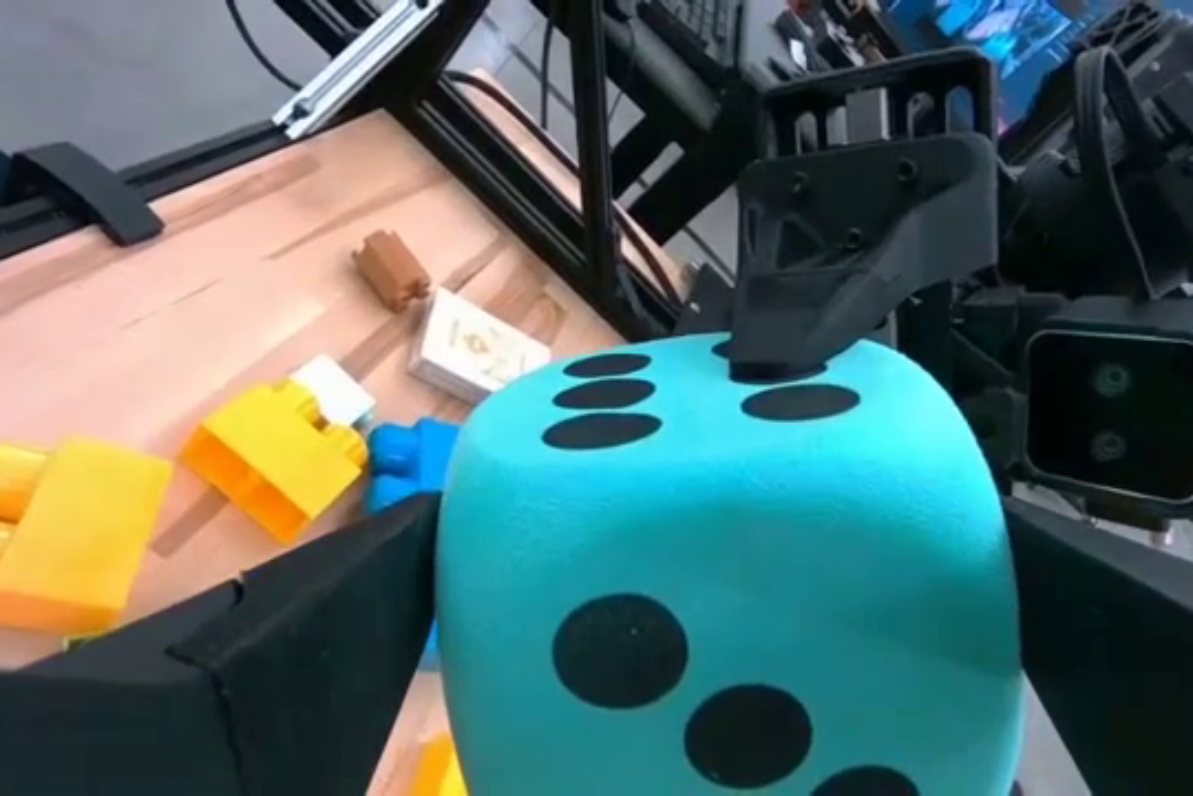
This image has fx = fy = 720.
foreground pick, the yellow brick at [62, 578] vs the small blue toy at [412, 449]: yellow brick
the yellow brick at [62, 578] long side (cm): 6.9
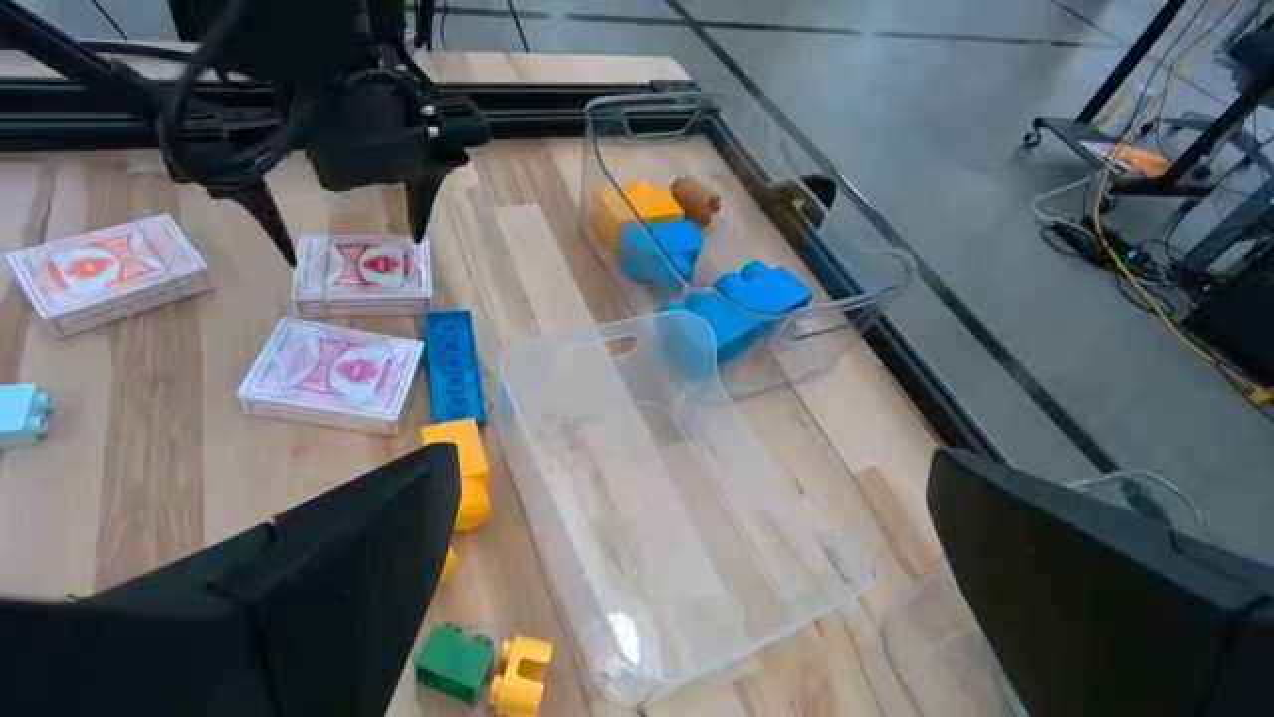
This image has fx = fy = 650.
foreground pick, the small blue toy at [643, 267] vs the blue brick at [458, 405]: blue brick
